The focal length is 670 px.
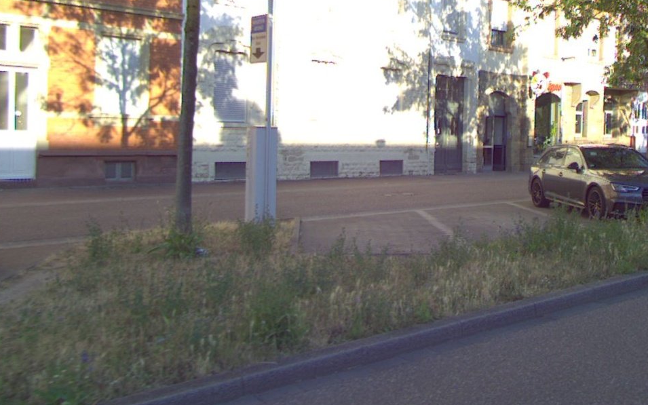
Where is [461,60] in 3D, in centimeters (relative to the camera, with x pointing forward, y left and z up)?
(2425, -510, 505)

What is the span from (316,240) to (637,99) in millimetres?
28072

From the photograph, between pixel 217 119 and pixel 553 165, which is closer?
pixel 553 165

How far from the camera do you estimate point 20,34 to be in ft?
56.6

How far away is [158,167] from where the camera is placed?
17.8m

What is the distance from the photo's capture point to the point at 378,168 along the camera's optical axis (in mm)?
22020

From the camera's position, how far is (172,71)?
58.1 ft

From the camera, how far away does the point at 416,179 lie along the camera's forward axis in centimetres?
2079

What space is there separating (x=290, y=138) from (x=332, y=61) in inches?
115

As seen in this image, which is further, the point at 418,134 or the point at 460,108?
the point at 460,108

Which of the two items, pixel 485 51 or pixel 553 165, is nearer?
pixel 553 165

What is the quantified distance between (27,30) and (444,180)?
12283 millimetres

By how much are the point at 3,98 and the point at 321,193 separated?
7.54m

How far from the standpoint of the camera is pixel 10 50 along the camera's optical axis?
15377 mm

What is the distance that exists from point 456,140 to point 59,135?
14.2 metres

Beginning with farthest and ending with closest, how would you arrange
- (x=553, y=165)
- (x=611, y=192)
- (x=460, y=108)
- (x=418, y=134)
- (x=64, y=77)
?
1. (x=460, y=108)
2. (x=418, y=134)
3. (x=64, y=77)
4. (x=553, y=165)
5. (x=611, y=192)

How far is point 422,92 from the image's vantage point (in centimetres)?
2304

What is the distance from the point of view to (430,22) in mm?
23034

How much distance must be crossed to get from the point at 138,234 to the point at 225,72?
10.4 metres

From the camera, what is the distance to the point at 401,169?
74.9 feet

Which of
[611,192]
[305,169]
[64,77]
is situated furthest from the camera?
[305,169]

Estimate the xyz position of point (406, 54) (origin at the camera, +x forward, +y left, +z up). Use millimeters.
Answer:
(22470, -2841, 4837)

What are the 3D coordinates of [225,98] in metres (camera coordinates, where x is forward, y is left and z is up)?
(18.95, 2.75, 2.84)
